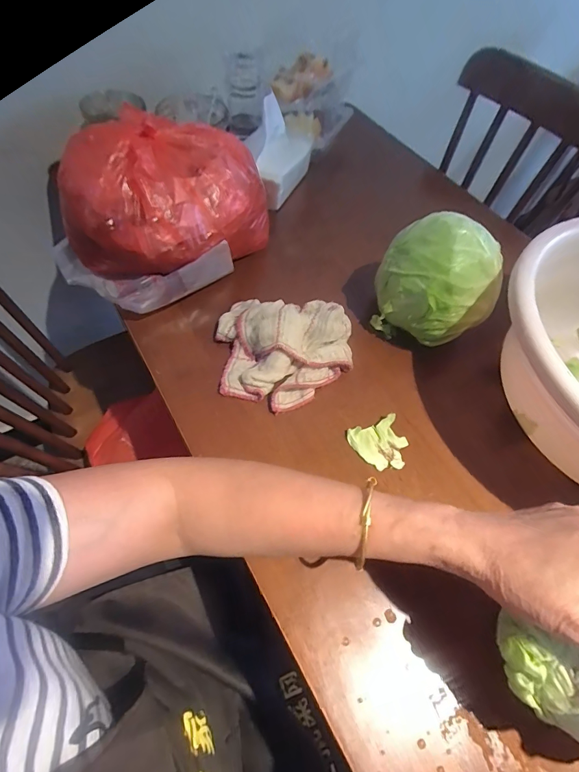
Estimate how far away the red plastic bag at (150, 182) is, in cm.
42.6
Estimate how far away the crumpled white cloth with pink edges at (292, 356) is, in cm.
40.8
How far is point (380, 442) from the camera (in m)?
0.373
